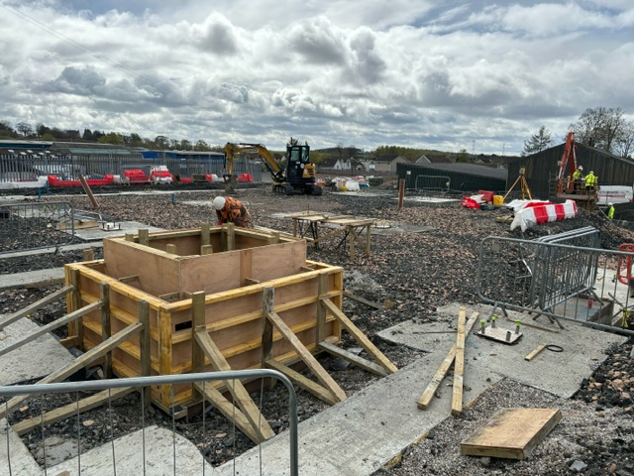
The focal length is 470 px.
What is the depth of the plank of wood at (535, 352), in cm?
579.7
